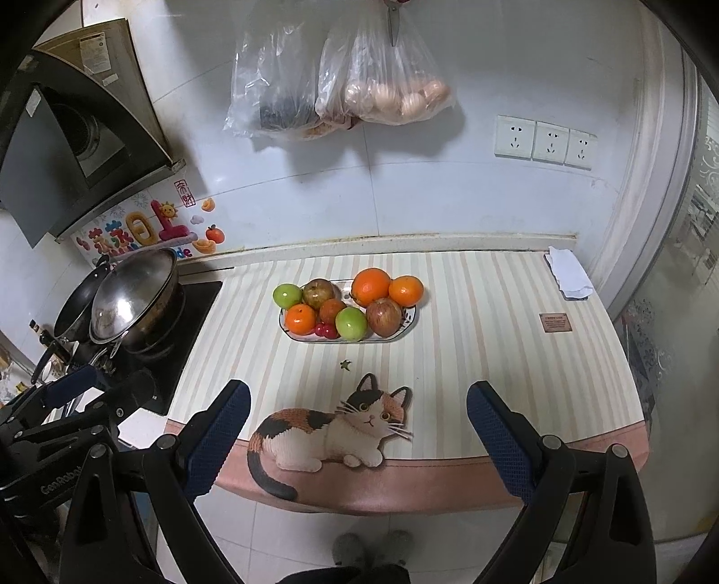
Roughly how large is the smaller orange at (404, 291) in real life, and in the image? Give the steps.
True size: about 6.4 cm
Opposite edges: (388, 291), (423, 291)
Apparent size = 423 - 388 = 35 px
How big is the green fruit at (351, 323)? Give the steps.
True size: about 6.0 cm
Opposite edges: (351, 307), (351, 341)
Apparent size = 341 - 307 = 34 px
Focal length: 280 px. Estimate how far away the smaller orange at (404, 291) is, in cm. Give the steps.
Depth = focal length * true size / apparent size = 280 * 6.4 / 35 = 51.2 cm
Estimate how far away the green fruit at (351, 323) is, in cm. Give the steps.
Depth = focal length * true size / apparent size = 280 * 6.0 / 34 = 49.4 cm
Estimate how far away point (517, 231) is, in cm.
60.2
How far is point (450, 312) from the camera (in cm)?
54.1
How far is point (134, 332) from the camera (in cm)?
46.3
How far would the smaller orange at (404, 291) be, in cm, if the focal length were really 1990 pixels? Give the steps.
Depth = focal length * true size / apparent size = 1990 * 6.4 / 35 = 363.9 cm
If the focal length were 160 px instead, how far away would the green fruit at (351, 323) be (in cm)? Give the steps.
Depth = focal length * true size / apparent size = 160 * 6.0 / 34 = 28.2 cm
